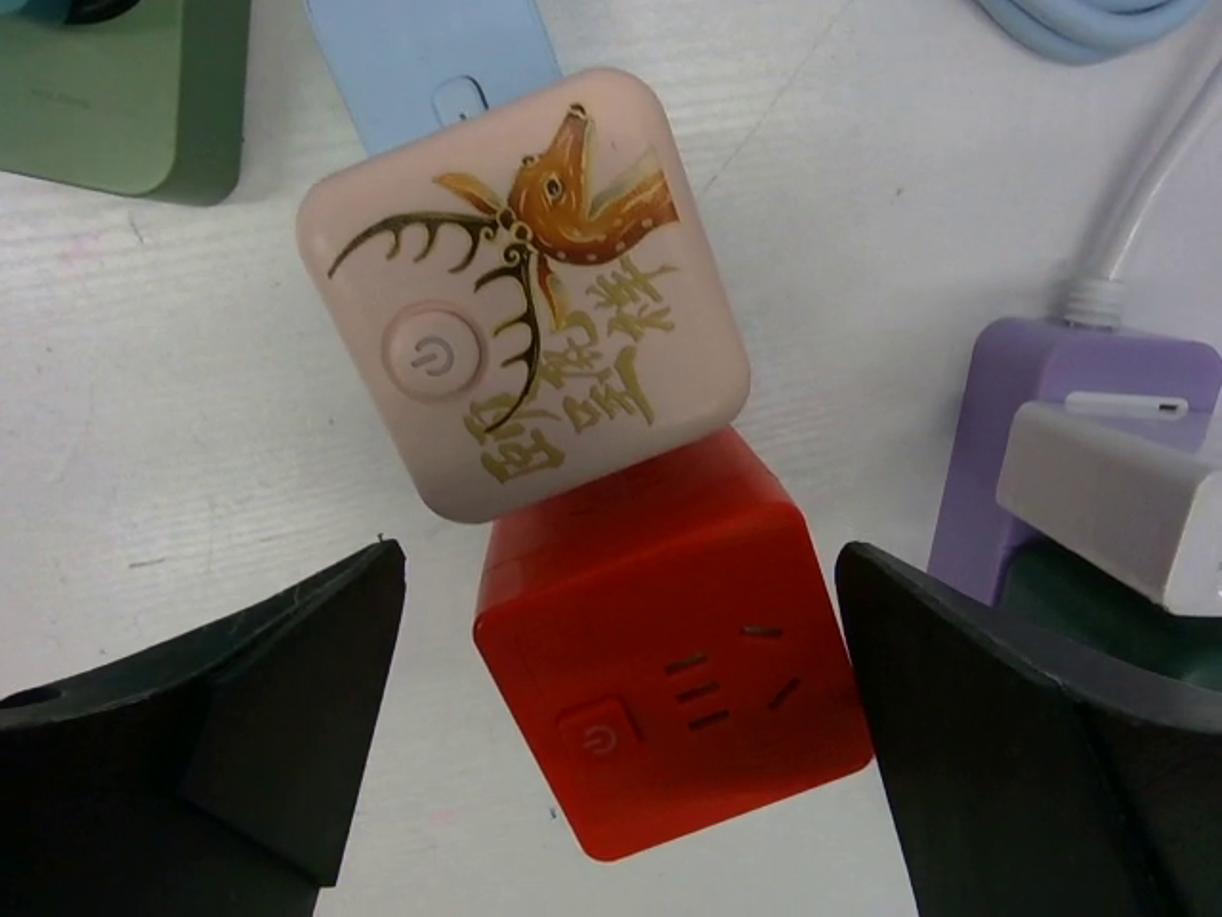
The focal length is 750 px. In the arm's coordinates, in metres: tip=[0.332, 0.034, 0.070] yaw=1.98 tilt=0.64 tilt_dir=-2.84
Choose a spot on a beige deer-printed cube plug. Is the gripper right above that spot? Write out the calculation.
Beige deer-printed cube plug: pixel (516, 287)
Spot straight below the gripper: (619, 560)
Error right in the image ~ -0.016 m
Error up in the image ~ 0.053 m
Image right, in the arm's axes = (cos(yaw), sin(yaw)) = (cos(1.98), sin(1.98)) = (-0.398, 0.917)
Image up, in the arm's axes = (-sin(yaw), cos(yaw)) = (-0.917, -0.398)
Move = error right * image right + error up * image up = -0.016 * (-0.398, 0.917) + 0.053 * (-0.917, -0.398) = (-0.042, -0.036) m
Goal = tip + move = (0.332, 0.034) + (-0.042, -0.036) = (0.290, -0.002) m
Distance to move = sqrt((-0.042)**2 + (-0.036)**2) = 0.055 m
Lined up (within 0.02 m)? 0.055 >= 0.02, so no
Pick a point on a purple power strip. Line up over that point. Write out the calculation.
Purple power strip: pixel (1070, 402)
Spot straight below the gripper: (619, 560)
Error right in the image ~ 0.111 m
Error up in the image ~ 0.026 m
Image right, in the arm's axes = (cos(yaw), sin(yaw)) = (cos(1.98), sin(1.98)) = (-0.398, 0.917)
Image up, in the arm's axes = (-sin(yaw), cos(yaw)) = (-0.917, -0.398)
Move = error right * image right + error up * image up = 0.111 * (-0.398, 0.917) + 0.026 * (-0.917, -0.398) = (-0.068, 0.091) m
Goal = tip + move = (0.332, 0.034) + (-0.068, 0.091) = (0.264, 0.125) m
Distance to move = sqrt((-0.068)**2 + 0.091**2) = 0.114 m
Lined up before the move (within 0.02 m)? 0.114 >= 0.02, so no
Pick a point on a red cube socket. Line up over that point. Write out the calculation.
Red cube socket: pixel (669, 707)
Spot straight below the gripper: (619, 560)
Error right in the image ~ 0.007 m
Error up in the image ~ -0.018 m
Image right, in the arm's axes = (cos(yaw), sin(yaw)) = (cos(1.98), sin(1.98)) = (-0.398, 0.917)
Image up, in the arm's axes = (-sin(yaw), cos(yaw)) = (-0.917, -0.398)
Move = error right * image right + error up * image up = 0.007 * (-0.398, 0.917) + (-0.018) * (-0.917, -0.398) = (0.014, 0.014) m
Goal = tip + move = (0.332, 0.034) + (0.014, 0.014) = (0.346, 0.048) m
Distance to move = sqrt(0.014**2 + 0.014**2) = 0.01980 m
Lined up before the move (within 0.02 m)? 0.01980 < 0.02, so yes
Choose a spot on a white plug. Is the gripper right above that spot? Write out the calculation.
White plug: pixel (1117, 497)
Spot straight below the gripper: (619, 560)
Error right in the image ~ 0.097 m
Error up in the image ~ 0.013 m
Image right, in the arm's axes = (cos(yaw), sin(yaw)) = (cos(1.98), sin(1.98)) = (-0.398, 0.917)
Image up, in the arm's axes = (-sin(yaw), cos(yaw)) = (-0.917, -0.398)
Move = error right * image right + error up * image up = 0.097 * (-0.398, 0.917) + 0.013 * (-0.917, -0.398) = (-0.051, 0.084) m
Goal = tip + move = (0.332, 0.034) + (-0.051, 0.084) = (0.281, 0.118) m
Distance to move = sqrt((-0.051)**2 + 0.084**2) = 0.098 m
Lined up (within 0.02 m)? 0.098 >= 0.02, so no
